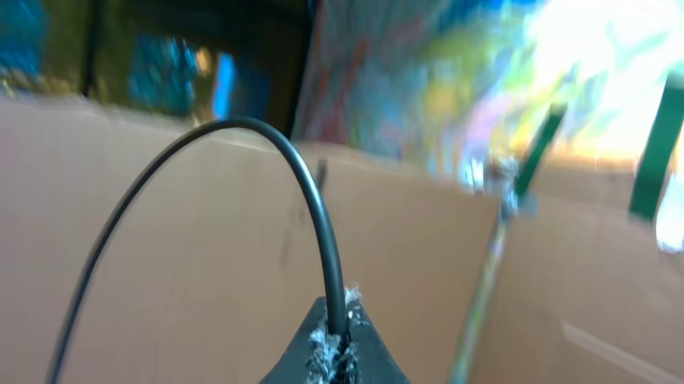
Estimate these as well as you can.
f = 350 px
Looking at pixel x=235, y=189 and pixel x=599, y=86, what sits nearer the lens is pixel x=235, y=189.
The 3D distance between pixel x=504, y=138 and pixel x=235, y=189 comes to 1.19 meters.
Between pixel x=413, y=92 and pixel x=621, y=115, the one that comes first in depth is pixel x=621, y=115.
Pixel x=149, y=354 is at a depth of 0.60 meters.
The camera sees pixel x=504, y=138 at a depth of 1.42 meters.
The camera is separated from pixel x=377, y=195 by 0.70 meters.
